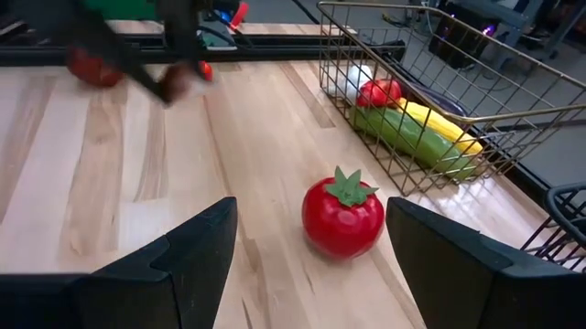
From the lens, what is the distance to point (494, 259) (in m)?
0.065

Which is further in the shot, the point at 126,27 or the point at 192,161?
the point at 126,27

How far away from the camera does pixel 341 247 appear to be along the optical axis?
0.229 m

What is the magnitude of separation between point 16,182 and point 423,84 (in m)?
0.560

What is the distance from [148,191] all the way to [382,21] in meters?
3.617

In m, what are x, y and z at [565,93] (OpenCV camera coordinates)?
(2.374, -0.591, 2.552)

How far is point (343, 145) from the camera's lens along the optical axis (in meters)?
0.383

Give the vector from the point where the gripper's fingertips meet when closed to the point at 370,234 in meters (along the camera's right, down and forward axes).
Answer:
(0.051, 0.037, 0.120)

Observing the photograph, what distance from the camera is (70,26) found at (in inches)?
6.05

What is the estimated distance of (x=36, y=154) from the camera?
11.83 inches

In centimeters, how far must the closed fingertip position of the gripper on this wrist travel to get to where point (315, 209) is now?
12.9

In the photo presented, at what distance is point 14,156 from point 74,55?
0.479ft

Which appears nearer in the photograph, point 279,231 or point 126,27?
point 279,231

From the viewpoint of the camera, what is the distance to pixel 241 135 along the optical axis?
14.52 inches

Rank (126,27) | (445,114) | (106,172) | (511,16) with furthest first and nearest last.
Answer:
1. (511,16)
2. (126,27)
3. (106,172)
4. (445,114)

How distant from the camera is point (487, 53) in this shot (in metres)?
2.760

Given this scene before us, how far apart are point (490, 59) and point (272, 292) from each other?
3.303 m

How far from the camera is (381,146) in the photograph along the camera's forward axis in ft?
1.285

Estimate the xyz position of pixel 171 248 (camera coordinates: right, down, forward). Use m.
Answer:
(-0.027, 0.020, 0.068)

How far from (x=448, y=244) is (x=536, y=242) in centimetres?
32.3

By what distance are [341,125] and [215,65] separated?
0.236m

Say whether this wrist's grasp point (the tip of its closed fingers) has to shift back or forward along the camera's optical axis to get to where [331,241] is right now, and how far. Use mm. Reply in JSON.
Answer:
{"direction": "forward", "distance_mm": 121}

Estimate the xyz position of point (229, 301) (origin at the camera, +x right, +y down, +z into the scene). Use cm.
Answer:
(-4.6, 10.5, 22.4)

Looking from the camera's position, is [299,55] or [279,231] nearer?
[279,231]

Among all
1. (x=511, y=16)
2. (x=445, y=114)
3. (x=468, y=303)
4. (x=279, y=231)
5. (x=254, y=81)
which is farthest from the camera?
(x=511, y=16)

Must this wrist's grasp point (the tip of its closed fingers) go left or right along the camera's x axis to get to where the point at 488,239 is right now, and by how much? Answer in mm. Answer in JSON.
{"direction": "right", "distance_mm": 39}

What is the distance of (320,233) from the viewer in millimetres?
233
